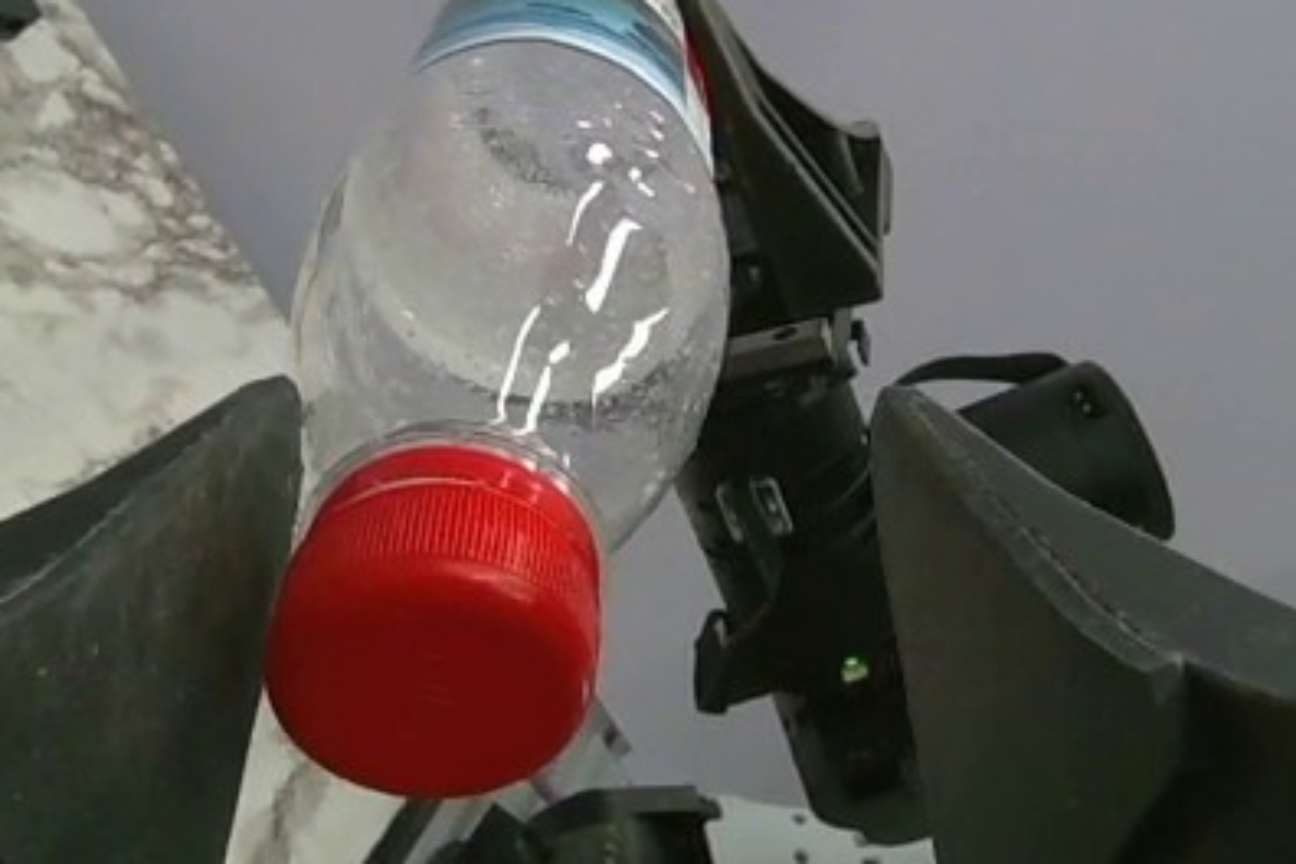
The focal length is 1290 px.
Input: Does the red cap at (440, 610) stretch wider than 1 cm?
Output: Yes.
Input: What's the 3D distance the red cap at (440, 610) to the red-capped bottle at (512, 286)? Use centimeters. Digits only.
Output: 5.0
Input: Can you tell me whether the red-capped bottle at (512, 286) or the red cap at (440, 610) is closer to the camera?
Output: red cap
